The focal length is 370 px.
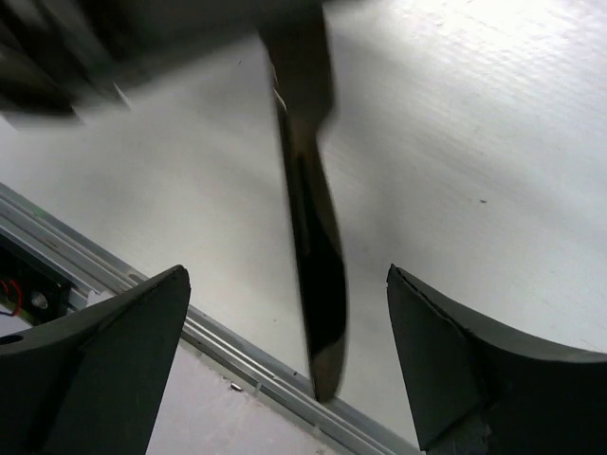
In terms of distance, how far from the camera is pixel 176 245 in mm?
304

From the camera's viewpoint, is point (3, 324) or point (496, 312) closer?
point (496, 312)

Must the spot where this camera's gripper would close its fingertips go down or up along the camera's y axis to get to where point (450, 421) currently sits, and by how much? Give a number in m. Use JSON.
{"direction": "down", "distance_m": 0.028}

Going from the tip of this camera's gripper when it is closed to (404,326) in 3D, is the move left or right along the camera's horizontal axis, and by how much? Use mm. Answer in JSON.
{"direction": "right", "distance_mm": 40}

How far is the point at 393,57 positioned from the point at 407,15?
0.069 feet

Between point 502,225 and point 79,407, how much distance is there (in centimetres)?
22.2

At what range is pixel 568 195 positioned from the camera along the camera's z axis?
0.664 feet

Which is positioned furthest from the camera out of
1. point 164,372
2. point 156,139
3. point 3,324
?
point 3,324

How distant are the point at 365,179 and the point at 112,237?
22.9cm

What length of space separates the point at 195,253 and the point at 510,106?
0.24 meters

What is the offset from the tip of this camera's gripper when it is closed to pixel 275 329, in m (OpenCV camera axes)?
(-0.017, 0.062, 0.156)

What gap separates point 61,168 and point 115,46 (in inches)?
11.74

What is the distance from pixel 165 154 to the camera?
0.28m

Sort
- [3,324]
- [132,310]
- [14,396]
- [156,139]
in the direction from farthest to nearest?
[3,324] > [156,139] > [132,310] > [14,396]

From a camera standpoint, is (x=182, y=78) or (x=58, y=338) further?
(x=182, y=78)

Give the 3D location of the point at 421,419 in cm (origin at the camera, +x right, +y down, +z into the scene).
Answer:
(3.5, 5.5, 10.8)

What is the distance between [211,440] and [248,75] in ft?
1.18

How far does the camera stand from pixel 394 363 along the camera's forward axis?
28.1cm

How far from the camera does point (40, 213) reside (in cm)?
35.1

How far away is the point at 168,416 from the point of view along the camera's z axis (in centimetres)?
39.6

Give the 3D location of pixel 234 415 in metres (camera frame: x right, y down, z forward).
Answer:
(-0.067, 0.177, 0.359)

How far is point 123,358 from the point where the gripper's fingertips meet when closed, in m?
0.07

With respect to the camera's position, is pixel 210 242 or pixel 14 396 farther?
pixel 210 242

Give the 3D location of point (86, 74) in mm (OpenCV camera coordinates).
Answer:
(-42, -31, 71)

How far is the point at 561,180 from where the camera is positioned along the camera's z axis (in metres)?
0.20

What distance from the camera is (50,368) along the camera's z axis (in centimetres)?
6.8

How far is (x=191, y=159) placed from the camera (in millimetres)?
270
